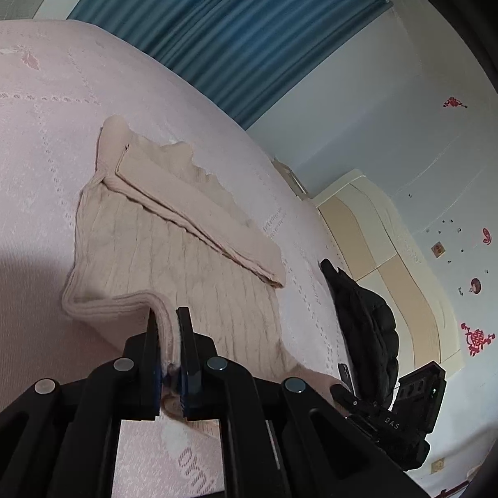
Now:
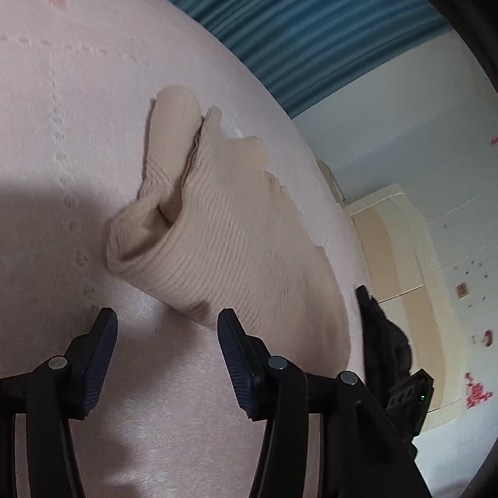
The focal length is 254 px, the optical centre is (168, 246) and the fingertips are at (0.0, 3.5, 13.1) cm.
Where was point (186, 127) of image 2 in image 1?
[120, 141]
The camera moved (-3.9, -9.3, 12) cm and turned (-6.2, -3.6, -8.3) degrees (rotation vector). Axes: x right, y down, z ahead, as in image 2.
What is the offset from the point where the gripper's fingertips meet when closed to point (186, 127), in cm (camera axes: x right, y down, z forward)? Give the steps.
Same point in image 1: (120, 141)
Lens distortion: too large to triangulate
Depth ≈ 21.8 cm
Right of the camera ≈ 1.6 cm
Down from the camera ≈ -11.2 cm
From the fingertips = (right, down, depth) - fingertips = (1.6, -11.2, 21.8) - (0.0, 3.5, 13.1) = (1.6, -14.7, 8.7) cm
Is that point where the fingertips would close? no
